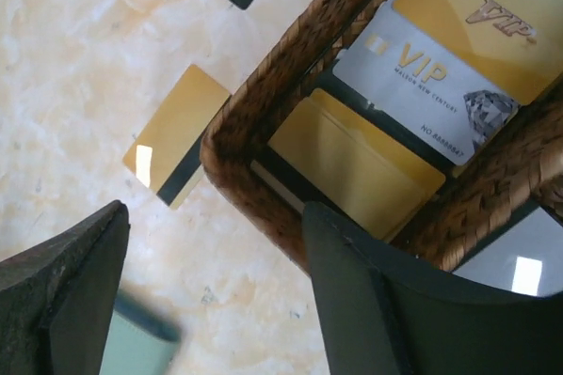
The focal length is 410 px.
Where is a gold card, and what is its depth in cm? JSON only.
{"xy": [162, 156], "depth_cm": 28.0}
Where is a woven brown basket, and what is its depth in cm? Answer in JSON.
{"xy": [508, 172], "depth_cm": 16.5}
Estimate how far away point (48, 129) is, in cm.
30.9
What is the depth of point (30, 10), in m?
0.316
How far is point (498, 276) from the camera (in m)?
0.207
